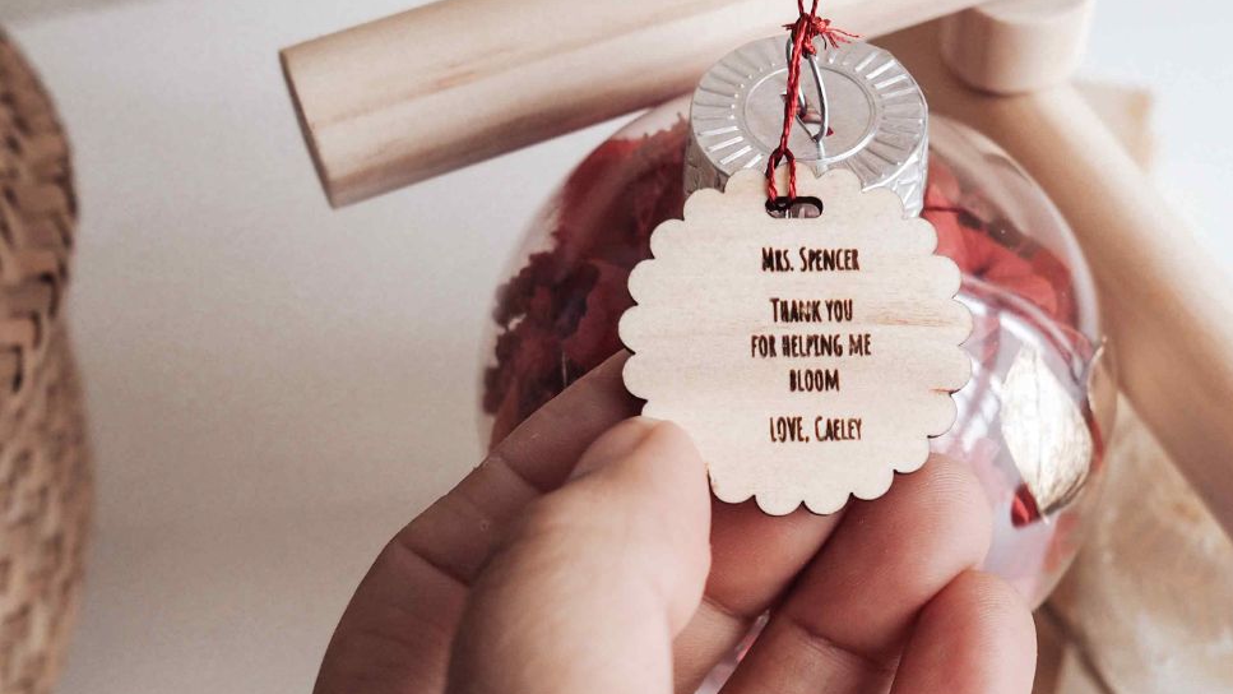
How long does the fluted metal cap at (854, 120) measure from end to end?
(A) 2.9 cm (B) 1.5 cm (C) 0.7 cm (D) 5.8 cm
A
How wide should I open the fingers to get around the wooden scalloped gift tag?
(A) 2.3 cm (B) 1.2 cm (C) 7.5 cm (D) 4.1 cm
D
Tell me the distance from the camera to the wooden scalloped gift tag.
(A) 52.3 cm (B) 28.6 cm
B
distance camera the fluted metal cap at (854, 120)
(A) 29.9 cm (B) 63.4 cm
A
